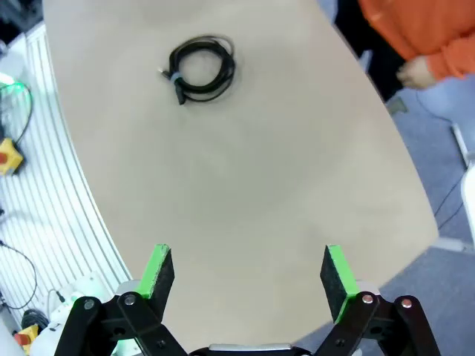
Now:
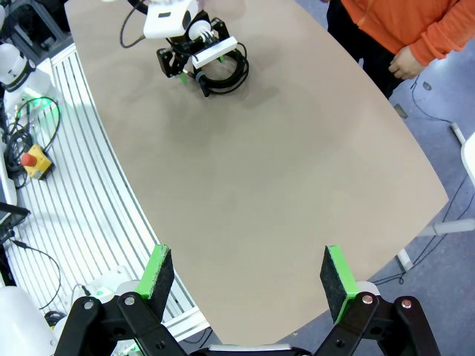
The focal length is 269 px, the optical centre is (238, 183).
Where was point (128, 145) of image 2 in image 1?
[95, 158]
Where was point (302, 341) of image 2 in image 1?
hidden
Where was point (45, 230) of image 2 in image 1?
[20, 229]
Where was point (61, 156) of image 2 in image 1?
[33, 150]
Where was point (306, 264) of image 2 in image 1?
[278, 300]
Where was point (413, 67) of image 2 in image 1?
[425, 81]
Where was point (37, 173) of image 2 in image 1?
[9, 170]
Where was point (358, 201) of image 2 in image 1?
[342, 238]
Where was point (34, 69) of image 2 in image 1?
[5, 54]
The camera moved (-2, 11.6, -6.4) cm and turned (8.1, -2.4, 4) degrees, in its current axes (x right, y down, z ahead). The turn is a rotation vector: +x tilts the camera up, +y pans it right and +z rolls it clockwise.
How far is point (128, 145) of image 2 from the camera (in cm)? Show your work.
In image 1: (95, 158)
Lens distortion: too large to triangulate
Estimated depth ≈ 53.6 cm
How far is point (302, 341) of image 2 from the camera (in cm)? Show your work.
In image 1: hidden, so can't triangulate
Estimated depth ≈ 127.4 cm
